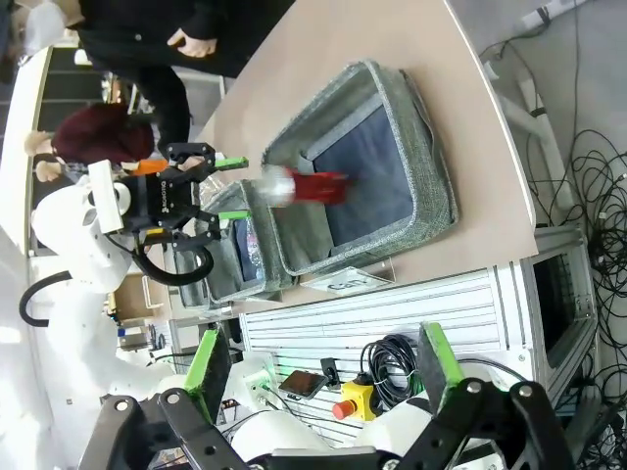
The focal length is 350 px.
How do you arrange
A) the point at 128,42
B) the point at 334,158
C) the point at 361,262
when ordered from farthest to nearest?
the point at 128,42
the point at 334,158
the point at 361,262

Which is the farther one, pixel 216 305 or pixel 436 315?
pixel 216 305

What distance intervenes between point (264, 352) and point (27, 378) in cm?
445.0

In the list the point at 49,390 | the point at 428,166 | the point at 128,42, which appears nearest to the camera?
the point at 428,166

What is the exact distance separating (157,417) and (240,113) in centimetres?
86.2

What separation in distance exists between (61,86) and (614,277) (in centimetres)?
785.3

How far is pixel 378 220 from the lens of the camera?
0.50 m

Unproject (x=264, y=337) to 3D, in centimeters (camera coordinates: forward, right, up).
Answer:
(115.5, -16.8, -31.7)

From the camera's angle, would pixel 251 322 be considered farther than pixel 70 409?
No

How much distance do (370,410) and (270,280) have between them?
1.178 feet

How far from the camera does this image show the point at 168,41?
749mm

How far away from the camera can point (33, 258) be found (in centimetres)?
462.5

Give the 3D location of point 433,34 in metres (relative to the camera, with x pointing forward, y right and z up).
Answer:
(0.394, 0.158, 0.276)

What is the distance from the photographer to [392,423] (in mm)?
391

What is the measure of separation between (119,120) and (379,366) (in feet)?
7.02

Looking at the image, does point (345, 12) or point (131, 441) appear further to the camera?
point (345, 12)

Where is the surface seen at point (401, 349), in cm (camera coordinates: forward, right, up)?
(64.9, 16.8, -20.4)

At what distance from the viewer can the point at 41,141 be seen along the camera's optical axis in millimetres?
1759

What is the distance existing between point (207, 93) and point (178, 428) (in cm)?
424.5

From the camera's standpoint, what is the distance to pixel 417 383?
1.971 ft

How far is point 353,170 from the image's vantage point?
53.6 centimetres

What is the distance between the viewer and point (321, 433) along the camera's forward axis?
91.8 centimetres

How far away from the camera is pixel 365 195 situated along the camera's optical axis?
1.707ft
